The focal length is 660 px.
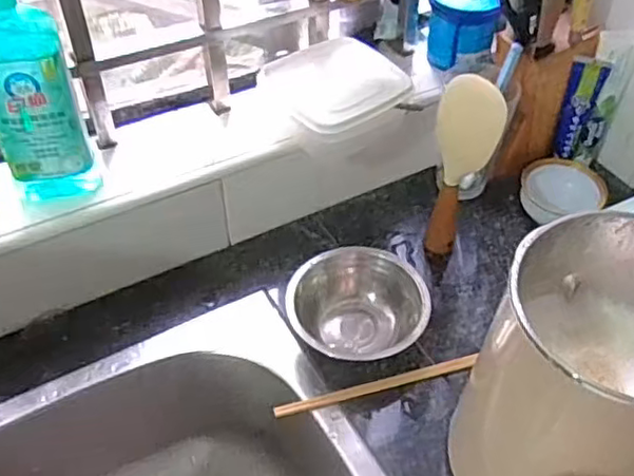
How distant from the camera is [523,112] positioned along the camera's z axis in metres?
0.762

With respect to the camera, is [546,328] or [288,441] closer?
[546,328]

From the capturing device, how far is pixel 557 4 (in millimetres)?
664

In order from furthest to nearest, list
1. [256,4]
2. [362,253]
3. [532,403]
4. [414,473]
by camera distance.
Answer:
[256,4] → [362,253] → [414,473] → [532,403]

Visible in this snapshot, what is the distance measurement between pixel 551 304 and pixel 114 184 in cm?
44.2

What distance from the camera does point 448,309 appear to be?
695 mm

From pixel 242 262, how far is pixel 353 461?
263 mm

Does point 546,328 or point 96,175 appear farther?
point 96,175

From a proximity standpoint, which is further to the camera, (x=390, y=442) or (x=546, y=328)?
(x=390, y=442)

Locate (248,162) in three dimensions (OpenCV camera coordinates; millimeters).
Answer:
(-71, -80, 710)

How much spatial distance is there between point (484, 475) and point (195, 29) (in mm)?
506

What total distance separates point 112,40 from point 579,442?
54.3cm

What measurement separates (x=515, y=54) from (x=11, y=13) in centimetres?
49.5

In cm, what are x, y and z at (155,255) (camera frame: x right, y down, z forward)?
(-17.2, 1.9, 72.8)

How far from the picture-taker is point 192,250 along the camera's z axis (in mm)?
743

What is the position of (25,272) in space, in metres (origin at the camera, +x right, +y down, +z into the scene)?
(-0.276, 0.033, 0.656)

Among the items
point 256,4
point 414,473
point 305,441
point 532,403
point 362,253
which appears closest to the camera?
point 532,403

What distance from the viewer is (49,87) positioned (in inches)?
22.48

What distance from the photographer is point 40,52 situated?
1.828 ft

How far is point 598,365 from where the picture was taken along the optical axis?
49.3 centimetres

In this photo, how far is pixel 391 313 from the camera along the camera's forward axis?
2.211ft

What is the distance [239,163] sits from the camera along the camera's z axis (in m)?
0.710

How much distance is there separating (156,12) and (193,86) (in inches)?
4.48
